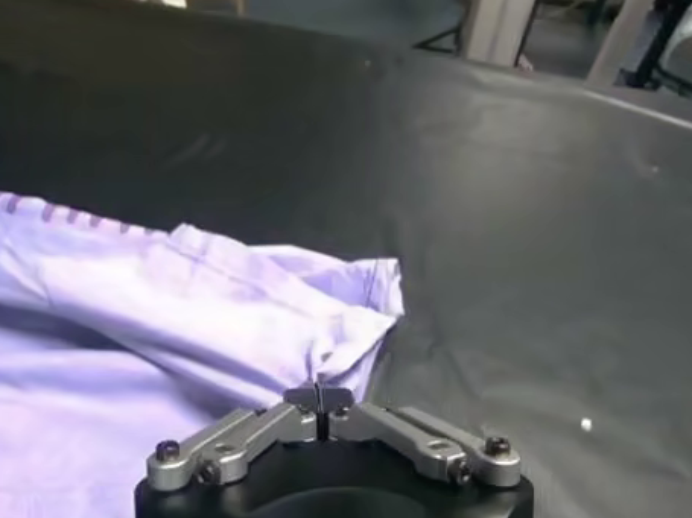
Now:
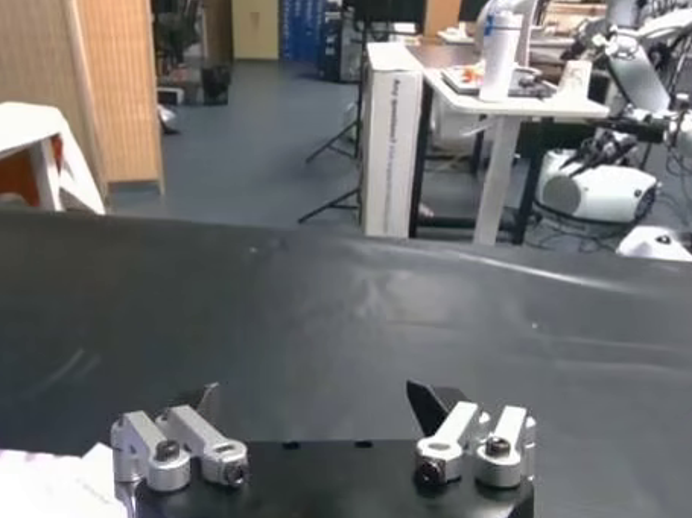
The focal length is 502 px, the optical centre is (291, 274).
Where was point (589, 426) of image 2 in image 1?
[690, 262]
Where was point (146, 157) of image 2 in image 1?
out of view
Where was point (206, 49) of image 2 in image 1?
out of view
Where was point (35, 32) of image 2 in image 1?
out of view
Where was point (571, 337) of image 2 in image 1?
[689, 185]
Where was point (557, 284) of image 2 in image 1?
[686, 133]
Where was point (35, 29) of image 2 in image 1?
out of view
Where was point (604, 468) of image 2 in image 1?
out of view
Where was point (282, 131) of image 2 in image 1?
out of view
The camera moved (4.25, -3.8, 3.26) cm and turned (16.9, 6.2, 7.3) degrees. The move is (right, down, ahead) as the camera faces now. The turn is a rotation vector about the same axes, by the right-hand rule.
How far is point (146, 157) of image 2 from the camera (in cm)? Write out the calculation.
Match in image 1: out of view, so can't triangulate
Depth ≈ 267.7 cm
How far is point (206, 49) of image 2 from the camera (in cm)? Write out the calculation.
Match in image 1: out of view, so can't triangulate
Depth ≈ 626.1 cm
